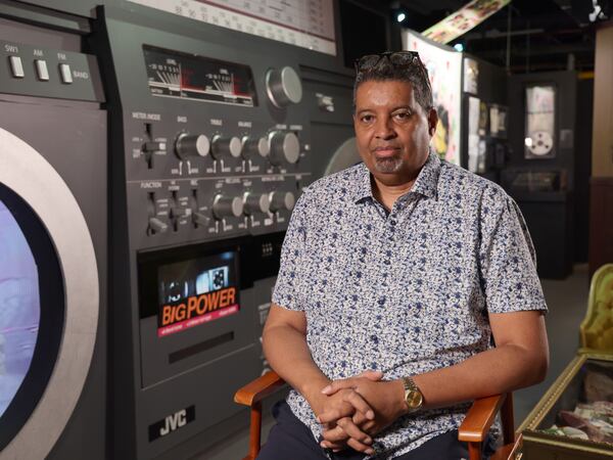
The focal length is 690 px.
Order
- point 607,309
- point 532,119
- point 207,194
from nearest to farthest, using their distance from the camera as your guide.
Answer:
1. point 207,194
2. point 607,309
3. point 532,119

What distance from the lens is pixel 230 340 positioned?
2.55 metres

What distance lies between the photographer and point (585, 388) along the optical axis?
7.36ft

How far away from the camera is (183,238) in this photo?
7.42ft

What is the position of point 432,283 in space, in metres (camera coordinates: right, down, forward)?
(0.29, 0.12, 1.57)

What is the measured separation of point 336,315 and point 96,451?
3.14 ft

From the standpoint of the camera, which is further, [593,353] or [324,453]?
[593,353]

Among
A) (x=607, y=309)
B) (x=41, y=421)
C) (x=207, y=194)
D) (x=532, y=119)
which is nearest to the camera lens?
(x=41, y=421)

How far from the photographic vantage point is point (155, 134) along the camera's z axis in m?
2.13

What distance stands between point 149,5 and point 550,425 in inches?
68.6

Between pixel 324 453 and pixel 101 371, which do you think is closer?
pixel 324 453

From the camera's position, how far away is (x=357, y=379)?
147 centimetres

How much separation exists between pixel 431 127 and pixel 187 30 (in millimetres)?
1002

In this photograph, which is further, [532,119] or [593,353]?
[532,119]

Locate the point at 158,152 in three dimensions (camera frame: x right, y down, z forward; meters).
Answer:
(-0.46, -0.24, 2.14)

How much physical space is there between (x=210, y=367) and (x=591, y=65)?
9801mm

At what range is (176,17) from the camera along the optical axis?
2273 millimetres

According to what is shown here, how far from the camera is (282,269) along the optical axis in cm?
181

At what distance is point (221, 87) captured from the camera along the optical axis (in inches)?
96.7

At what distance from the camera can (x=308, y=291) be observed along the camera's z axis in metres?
1.73

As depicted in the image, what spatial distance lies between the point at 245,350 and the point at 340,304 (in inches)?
41.0

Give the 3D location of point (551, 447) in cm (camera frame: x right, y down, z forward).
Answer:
(61, 55, 173)

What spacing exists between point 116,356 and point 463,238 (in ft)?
3.77
